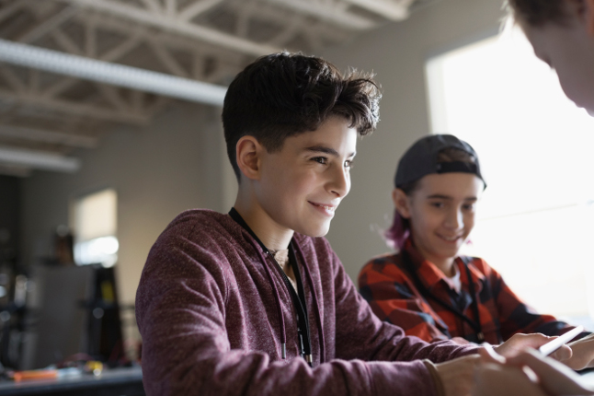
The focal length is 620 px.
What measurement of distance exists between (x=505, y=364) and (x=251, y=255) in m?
0.56

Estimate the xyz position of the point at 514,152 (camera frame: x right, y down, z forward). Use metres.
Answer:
(1.67, -0.35, 4.67)

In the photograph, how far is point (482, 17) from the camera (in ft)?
16.5

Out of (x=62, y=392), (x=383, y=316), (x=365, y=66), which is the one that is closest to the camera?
(x=383, y=316)

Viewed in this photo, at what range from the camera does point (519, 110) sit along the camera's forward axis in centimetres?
462

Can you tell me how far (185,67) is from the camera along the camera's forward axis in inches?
303

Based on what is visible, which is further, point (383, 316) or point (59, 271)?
point (59, 271)

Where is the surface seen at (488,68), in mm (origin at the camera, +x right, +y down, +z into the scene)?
(1567, -1055, 4969)

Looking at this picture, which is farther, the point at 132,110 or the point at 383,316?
the point at 132,110

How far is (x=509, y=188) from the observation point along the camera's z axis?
479cm

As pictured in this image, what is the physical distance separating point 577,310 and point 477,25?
2.39 metres

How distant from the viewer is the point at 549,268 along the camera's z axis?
4.61 meters

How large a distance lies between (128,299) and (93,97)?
9.10ft

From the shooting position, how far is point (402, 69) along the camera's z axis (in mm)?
5542

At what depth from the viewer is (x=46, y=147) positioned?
34.1ft

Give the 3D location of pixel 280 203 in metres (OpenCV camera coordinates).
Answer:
(-0.03, 0.01, 1.18)

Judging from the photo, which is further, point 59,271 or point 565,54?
point 59,271

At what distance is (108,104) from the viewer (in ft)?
28.3

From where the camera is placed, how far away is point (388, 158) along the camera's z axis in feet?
17.6

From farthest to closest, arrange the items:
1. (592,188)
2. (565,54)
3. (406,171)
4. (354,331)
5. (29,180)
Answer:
1. (29,180)
2. (592,188)
3. (406,171)
4. (354,331)
5. (565,54)

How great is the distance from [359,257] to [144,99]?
13.9 ft

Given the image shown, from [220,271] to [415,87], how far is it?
4675 mm

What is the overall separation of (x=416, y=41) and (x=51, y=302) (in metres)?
3.72
